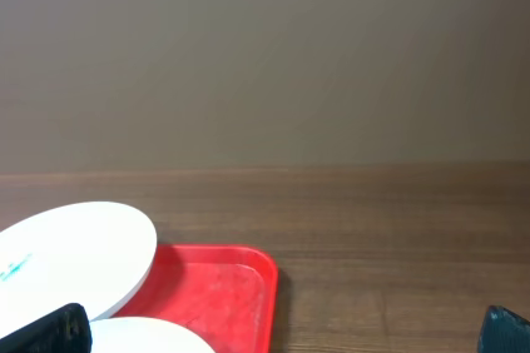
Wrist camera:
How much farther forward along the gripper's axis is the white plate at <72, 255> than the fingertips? 273 millimetres.
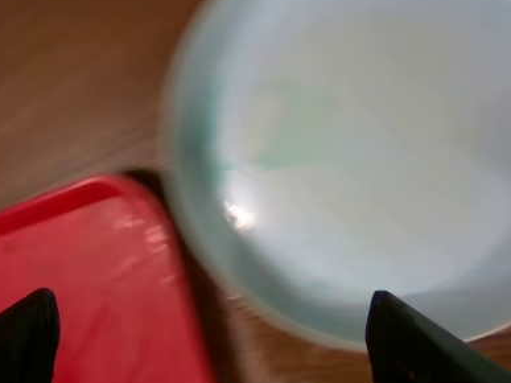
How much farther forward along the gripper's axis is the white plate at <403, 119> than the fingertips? 114 millimetres.
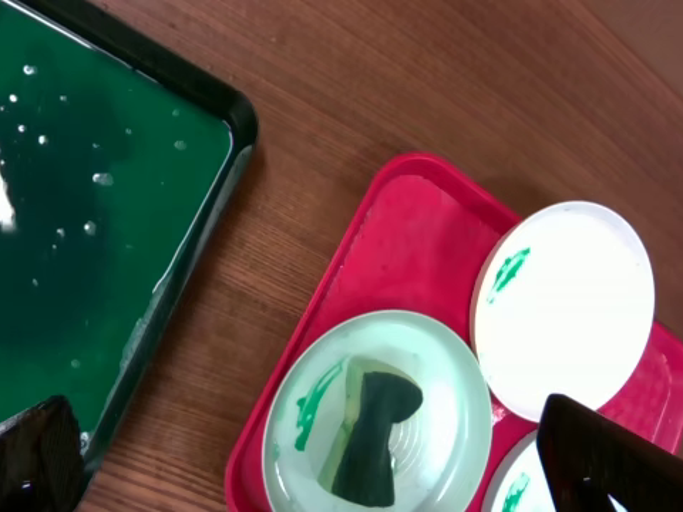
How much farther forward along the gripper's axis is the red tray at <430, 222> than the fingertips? 267 millimetres.
